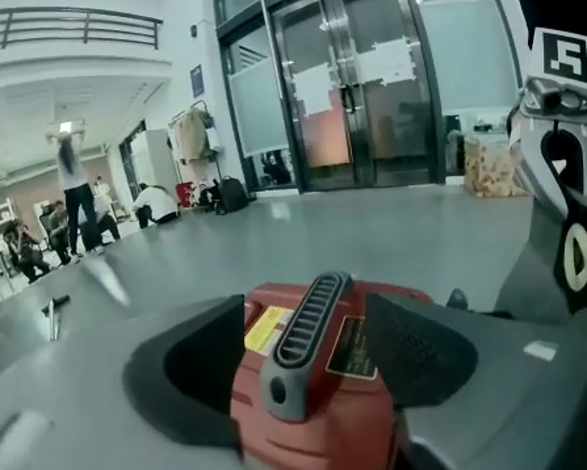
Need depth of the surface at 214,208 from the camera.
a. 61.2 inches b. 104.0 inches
b
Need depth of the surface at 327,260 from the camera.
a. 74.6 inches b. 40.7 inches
b
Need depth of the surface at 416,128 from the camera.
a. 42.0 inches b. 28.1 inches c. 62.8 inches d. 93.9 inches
c
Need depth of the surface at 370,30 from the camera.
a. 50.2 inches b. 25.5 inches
a
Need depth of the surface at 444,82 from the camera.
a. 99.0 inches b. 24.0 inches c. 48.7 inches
c
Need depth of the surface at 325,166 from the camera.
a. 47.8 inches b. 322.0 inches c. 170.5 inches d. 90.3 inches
d
